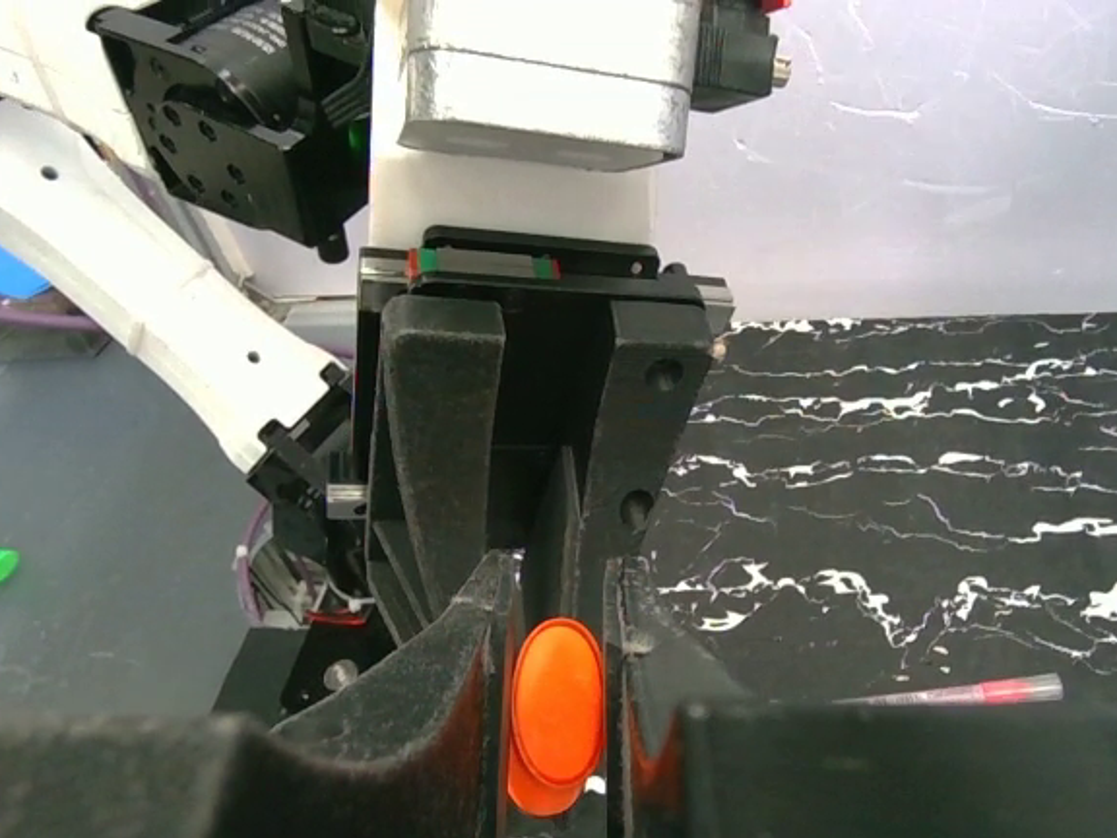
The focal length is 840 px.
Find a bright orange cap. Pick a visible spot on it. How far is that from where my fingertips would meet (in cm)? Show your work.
Where the fingertips would meet: at (563, 574), depth ≈ 14.9 cm
Bright orange cap: at (557, 703), depth ≈ 12.5 cm
Forward = object depth − fingertip depth = 12.5 − 14.9 = -2.4 cm
Right of the fingertips ≈ 0.0 cm
Down from the fingertips ≈ 1.6 cm
Straight-line distance = √(forward² + right² + down²) = √((-2.4)² + 0.0² + 1.6²) = 2.9 cm
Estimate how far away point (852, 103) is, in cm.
57.4
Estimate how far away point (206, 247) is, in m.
0.71
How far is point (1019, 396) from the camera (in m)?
0.55
